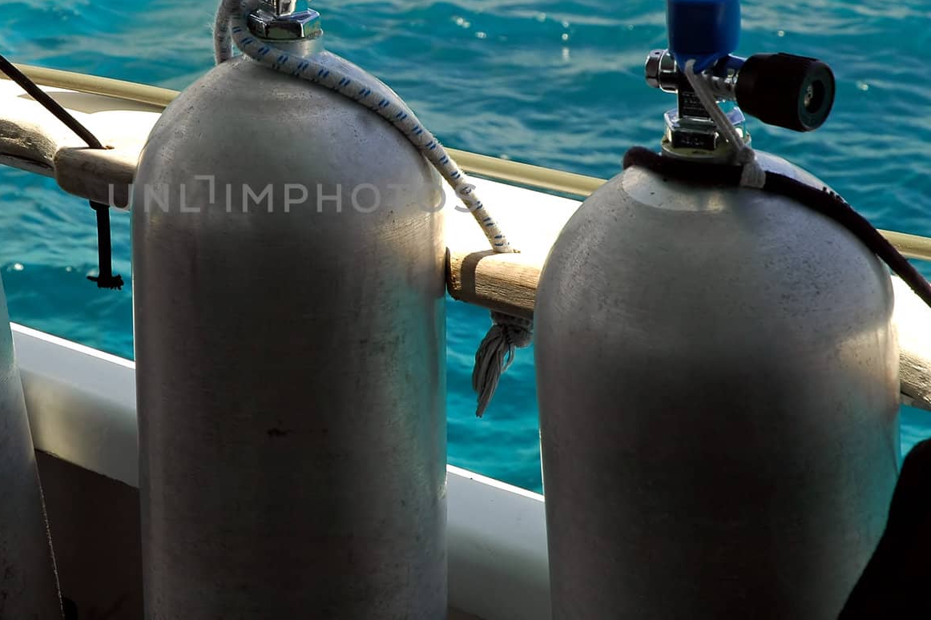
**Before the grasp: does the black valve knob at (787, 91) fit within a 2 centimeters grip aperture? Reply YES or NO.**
NO

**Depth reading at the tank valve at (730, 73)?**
Its depth is about 108.6 centimeters.

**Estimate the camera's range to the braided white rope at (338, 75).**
Around 123.3 centimeters.

